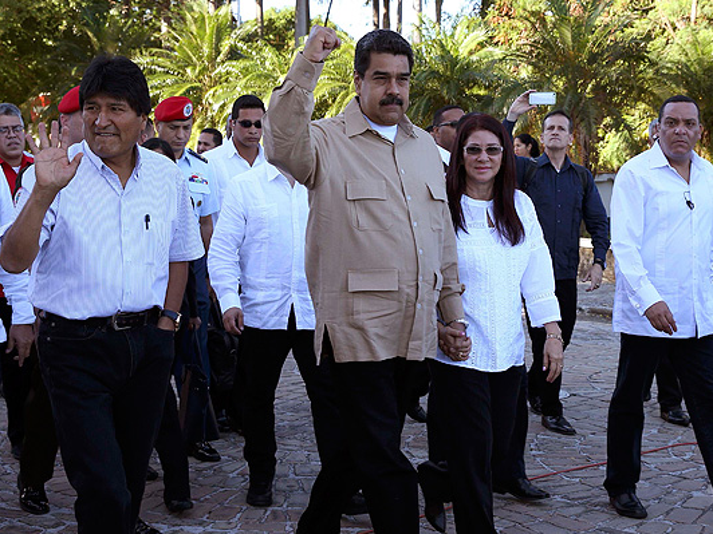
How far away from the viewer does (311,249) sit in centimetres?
398

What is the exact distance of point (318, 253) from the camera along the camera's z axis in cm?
396

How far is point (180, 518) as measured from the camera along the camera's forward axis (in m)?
5.14

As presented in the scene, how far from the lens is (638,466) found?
5301 millimetres

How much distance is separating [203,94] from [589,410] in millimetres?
24172

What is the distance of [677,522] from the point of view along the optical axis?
5.12 meters

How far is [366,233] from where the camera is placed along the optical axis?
3.88 metres

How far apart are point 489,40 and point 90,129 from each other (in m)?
31.2

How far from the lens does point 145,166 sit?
384 centimetres

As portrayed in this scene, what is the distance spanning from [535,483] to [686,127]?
212 centimetres

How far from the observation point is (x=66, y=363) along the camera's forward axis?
11.7 ft

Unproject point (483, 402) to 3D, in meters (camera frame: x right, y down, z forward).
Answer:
(0.53, 0.57, 4.30)

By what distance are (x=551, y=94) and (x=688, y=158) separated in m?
1.54

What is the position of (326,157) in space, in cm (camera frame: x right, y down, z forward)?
(-12, -42, 391)

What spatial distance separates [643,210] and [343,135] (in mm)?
2048

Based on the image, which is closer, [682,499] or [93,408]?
[93,408]

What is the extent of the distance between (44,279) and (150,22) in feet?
108

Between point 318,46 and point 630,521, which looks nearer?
point 318,46

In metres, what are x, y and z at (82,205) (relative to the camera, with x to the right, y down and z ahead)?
(-0.98, -0.22, 3.63)

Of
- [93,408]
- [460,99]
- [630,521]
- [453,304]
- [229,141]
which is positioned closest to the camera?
[93,408]

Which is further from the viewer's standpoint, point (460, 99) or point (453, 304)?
point (460, 99)

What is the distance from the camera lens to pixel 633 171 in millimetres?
5359

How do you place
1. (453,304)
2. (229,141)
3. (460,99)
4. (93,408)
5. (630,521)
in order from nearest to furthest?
1. (93,408)
2. (453,304)
3. (630,521)
4. (229,141)
5. (460,99)
